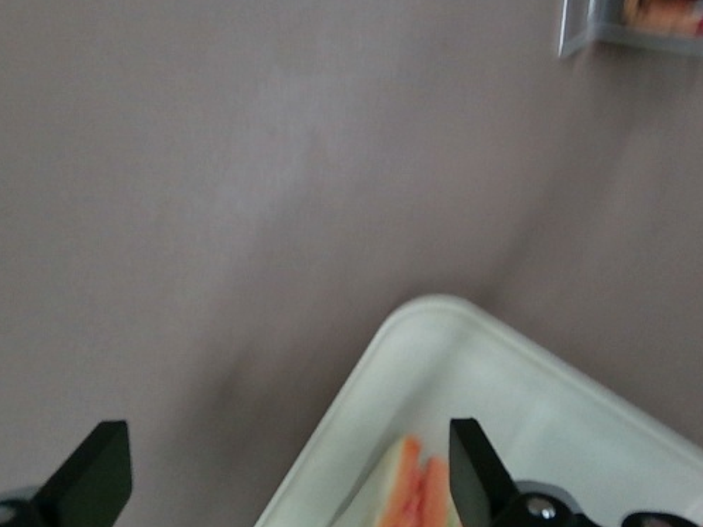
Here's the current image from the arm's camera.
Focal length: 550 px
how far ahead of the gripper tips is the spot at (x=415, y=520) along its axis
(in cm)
9.6 cm
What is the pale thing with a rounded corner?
It looks like a shallow white plastic tray or container.
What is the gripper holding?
The gripper doesn't appear to be holding anything, as its fingers are wide apart with nothing visibly clamped between them.
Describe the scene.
A pale tray with a rounded corner sits on a plain greyish-brown surface, with a white and orange-red item inside it. Two dark gripper fingers reach in from the bottom edge, and part of a clear or grey container with something orange-brown in it shows at the top right.
